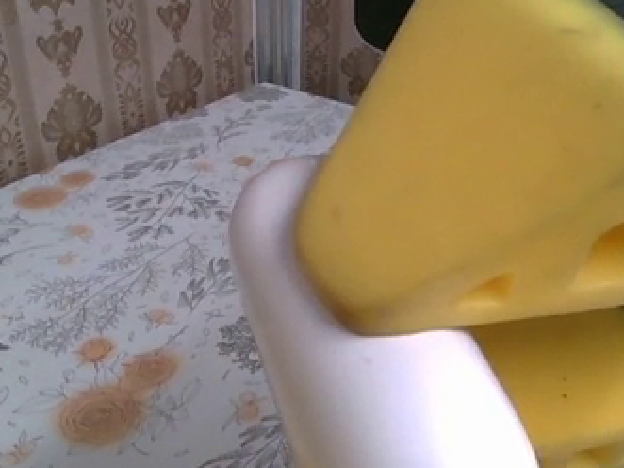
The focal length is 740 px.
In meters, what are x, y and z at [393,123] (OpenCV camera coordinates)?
(0.008, -0.010, 0.069)

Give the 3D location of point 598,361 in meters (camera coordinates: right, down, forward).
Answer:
(0.046, 0.021, 0.116)

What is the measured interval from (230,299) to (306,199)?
16.52 inches

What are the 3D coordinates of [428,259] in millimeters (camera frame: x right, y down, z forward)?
(10, 2, 64)

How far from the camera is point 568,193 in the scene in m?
0.06

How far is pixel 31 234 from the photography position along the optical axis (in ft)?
1.84

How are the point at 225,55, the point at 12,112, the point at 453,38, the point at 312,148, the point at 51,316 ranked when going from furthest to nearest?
the point at 225,55 > the point at 312,148 > the point at 12,112 > the point at 51,316 > the point at 453,38

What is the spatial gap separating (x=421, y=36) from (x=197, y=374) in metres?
0.38

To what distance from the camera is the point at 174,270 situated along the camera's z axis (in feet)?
1.70

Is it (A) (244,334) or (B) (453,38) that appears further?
(A) (244,334)

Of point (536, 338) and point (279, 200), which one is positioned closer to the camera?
point (279, 200)

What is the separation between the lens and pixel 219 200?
0.61 meters

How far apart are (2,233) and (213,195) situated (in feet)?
0.53

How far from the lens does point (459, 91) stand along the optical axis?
65mm

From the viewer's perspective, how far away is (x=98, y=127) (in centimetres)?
71.6

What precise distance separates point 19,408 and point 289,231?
369 mm

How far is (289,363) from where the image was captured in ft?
0.24

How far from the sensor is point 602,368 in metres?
0.12

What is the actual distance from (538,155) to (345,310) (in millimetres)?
23

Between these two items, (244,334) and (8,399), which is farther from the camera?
(244,334)

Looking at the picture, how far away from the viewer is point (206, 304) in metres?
0.49

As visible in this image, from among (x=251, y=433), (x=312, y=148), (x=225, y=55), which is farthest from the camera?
(x=225, y=55)

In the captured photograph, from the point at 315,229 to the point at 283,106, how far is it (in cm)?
74.5
